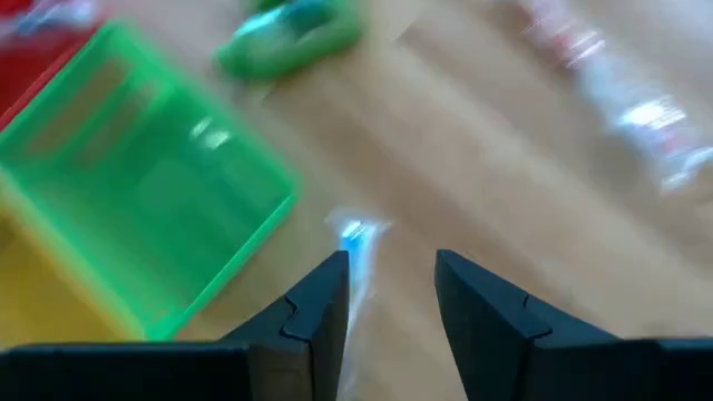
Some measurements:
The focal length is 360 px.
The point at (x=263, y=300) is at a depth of 23 centimeters.
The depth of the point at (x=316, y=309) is 7 centimeters.
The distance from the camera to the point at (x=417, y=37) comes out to 24 centimeters.
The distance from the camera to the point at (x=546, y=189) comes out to 22 centimeters.
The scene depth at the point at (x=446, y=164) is 23 centimeters.
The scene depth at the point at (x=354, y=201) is 23 centimeters.
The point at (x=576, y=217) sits 22 centimeters from the camera.
